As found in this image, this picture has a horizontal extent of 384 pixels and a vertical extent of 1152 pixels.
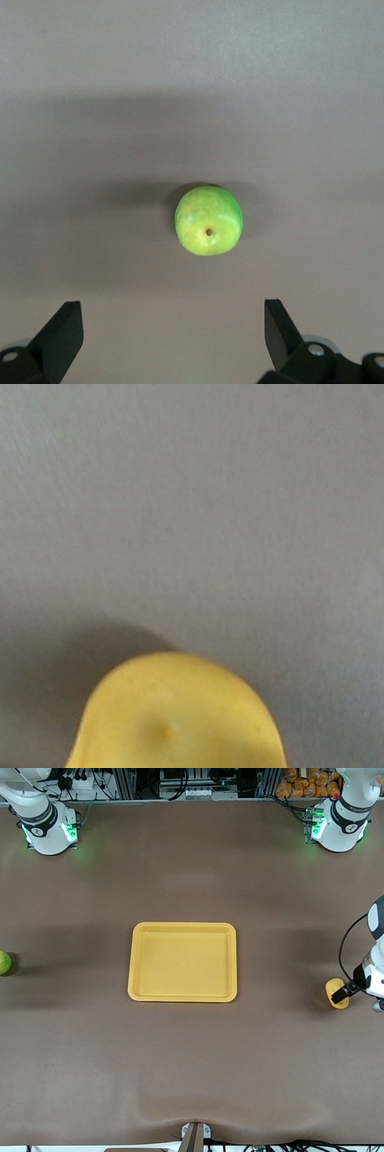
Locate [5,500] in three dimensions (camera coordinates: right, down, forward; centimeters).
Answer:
(-5.1, -2.0, 17.7)

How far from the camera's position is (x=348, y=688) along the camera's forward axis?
0.628ft

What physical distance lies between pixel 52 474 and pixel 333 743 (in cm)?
11.4

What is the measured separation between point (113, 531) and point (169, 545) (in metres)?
0.016

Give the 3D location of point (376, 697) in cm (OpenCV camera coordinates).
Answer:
(5.6, 3.7, 19.3)

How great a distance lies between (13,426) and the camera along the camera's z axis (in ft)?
0.576

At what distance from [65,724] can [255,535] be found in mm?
77

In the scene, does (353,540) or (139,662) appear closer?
(139,662)

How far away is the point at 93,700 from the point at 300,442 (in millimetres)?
93

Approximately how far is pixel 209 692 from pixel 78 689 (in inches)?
1.92

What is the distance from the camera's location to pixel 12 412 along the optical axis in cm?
17.5

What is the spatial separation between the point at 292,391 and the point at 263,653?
7.5 cm

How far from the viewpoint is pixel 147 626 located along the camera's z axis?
0.601 feet

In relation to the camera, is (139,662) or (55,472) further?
(55,472)

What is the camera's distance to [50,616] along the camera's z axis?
18.0cm

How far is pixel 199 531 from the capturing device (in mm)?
183

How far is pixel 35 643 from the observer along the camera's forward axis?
180mm

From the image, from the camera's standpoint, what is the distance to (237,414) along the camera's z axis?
0.599 ft

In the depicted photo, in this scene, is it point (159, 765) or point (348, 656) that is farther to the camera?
point (348, 656)

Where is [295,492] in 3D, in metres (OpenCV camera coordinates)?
(0.030, -0.024, 0.186)

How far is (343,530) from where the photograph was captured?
7.41 inches
